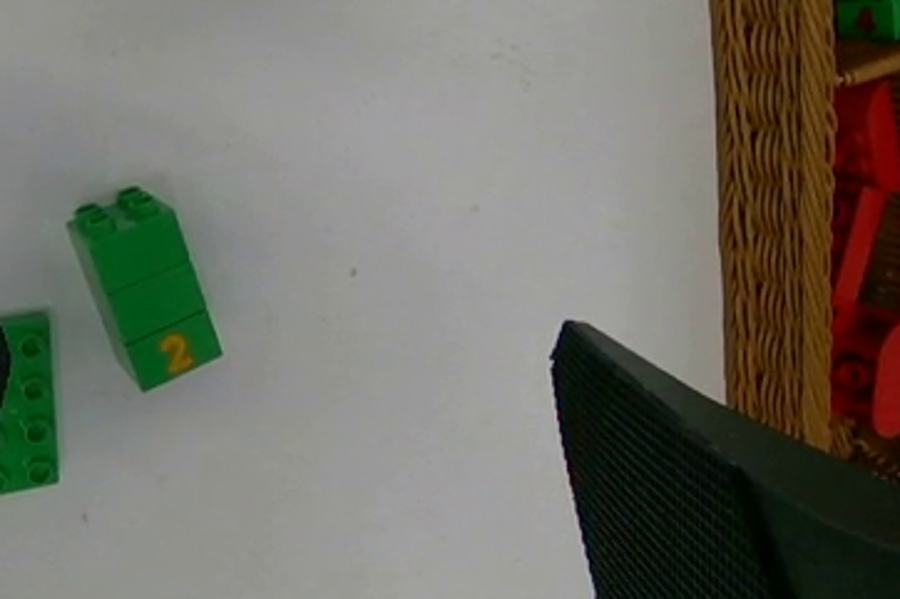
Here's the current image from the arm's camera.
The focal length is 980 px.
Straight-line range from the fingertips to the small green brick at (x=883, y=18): 0.440 m.
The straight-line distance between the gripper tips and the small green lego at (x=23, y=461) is 0.225 m.
